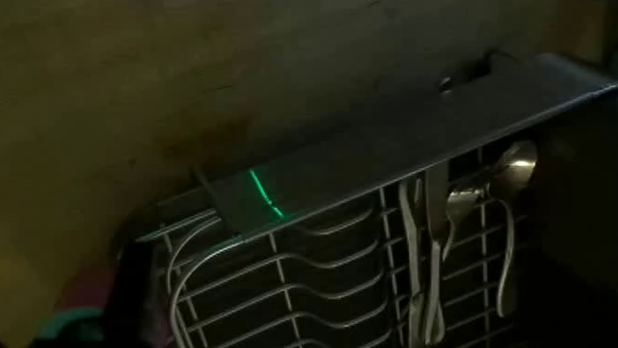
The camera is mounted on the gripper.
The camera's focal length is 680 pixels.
As far as I can tell, the spot at pixel column 394, row 10 is 50.1 cm from the camera.
A string stretched from the spot at pixel column 394, row 10 to the spot at pixel column 576, row 87 would measure 13.0 cm.
The distance separating the spot at pixel column 20, row 226 and the spot at pixel column 143, row 104 is roughly 12.3 cm.
Looking at the spot at pixel column 495, row 302 and the spot at pixel column 317, row 185, the one further back is the spot at pixel column 495, row 302.
The scene depth at the spot at pixel column 576, row 87 is 48.0 cm.
The spot at pixel column 143, row 104 is at a depth of 45.1 cm.
